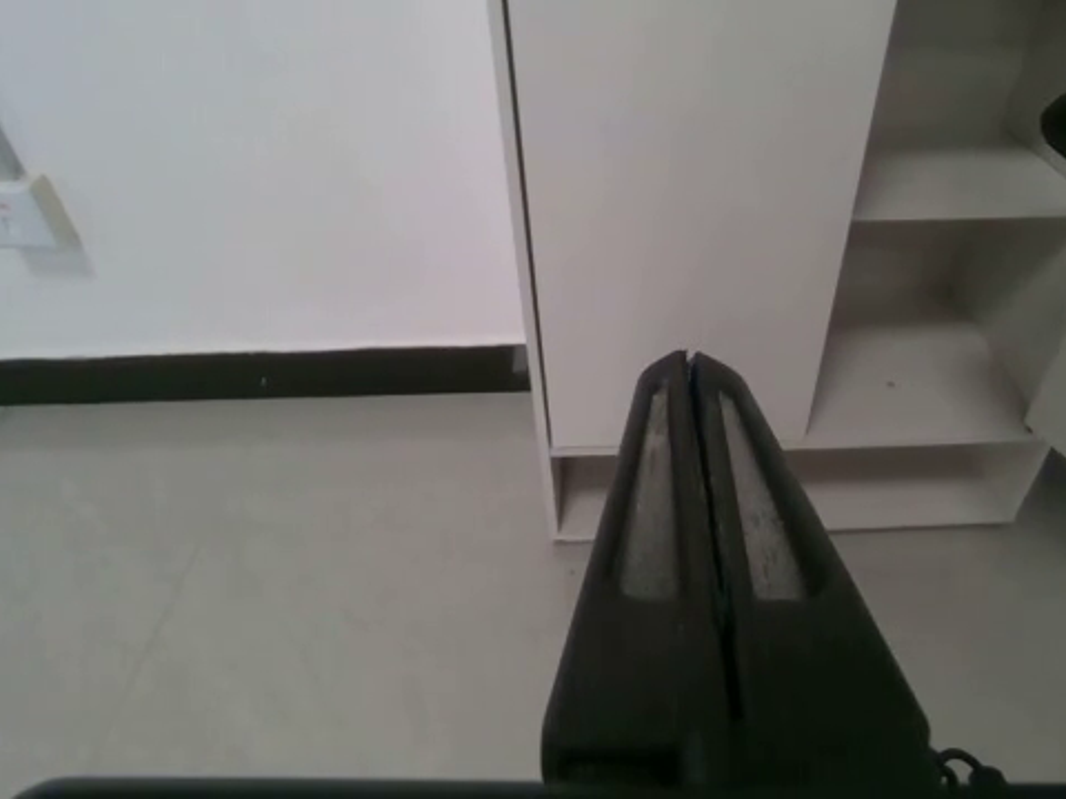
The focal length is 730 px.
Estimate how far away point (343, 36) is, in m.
0.541
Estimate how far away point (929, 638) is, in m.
0.556
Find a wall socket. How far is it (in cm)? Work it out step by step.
Pixel: (18, 209)
Endpoints: (15, 182), (24, 246)
Apparent size = √((24 - 15)² + (246 - 182)²) = 65 px
Real size ≈ 5.3 cm
Depth = focal length × real size / apparent size = 730 × 5.3 / 65 = 59.5 cm
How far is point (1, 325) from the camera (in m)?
0.666
